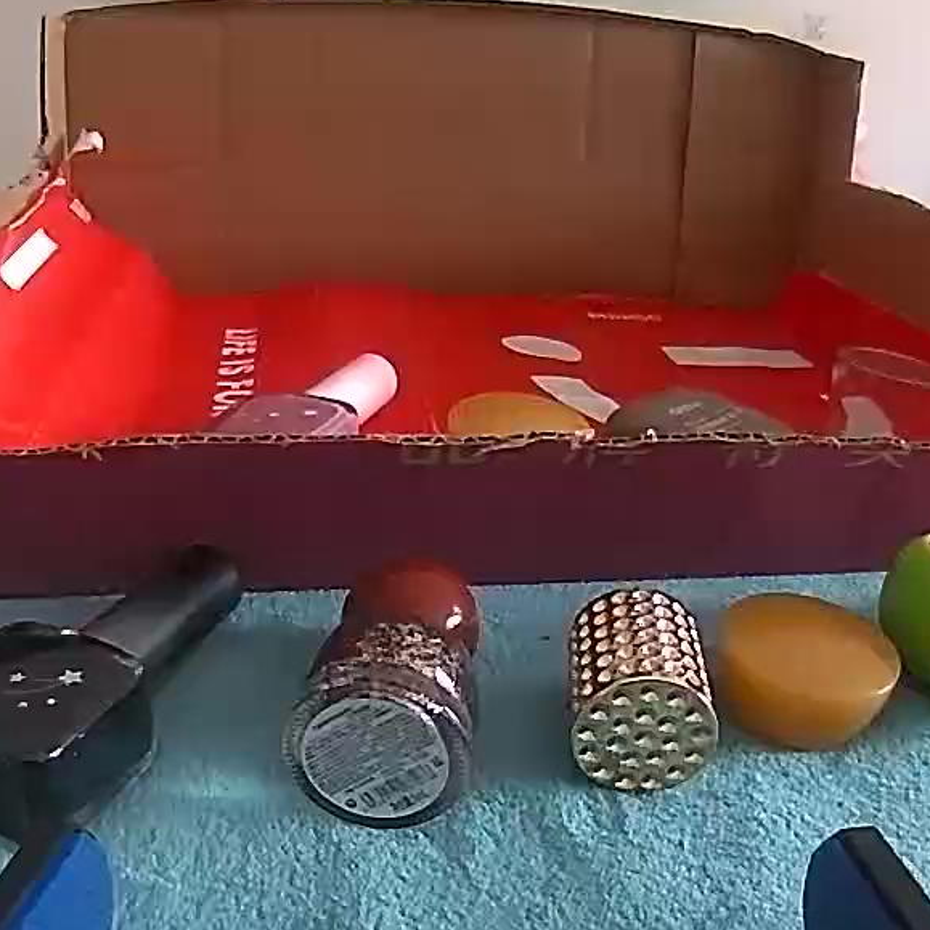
Q1. Should I advise someone starting from the studded gold cylinder located at (641, 689) to search to the right in the image for the pink bottle located at (325, 397)?
A1. No.

Q2. Told to pick the object farther left in the photo, which should the robot choose: the black bottle located at (52, 710) or the studded gold cylinder located at (641, 689)?
A2. The black bottle.

Q3. With only the camera's flash as light, would the studded gold cylinder located at (641, 689) receive more flash light than the pink bottle located at (325, 397)?
A3. Yes.

Q4. The pink bottle located at (325, 397) lands on which side, left or right, if the image is flipped top-to-bottom?
A4. Left.

Q5. A horizontal line sweeps down the photo from the top edge. Which of the pink bottle located at (325, 397) or the studded gold cylinder located at (641, 689) does it touch first?
A5. The pink bottle.

Q6. Scanning sideways across the image, starting from which edge, right or left, would the black bottle located at (52, 710) turn up later?
A6. Right.

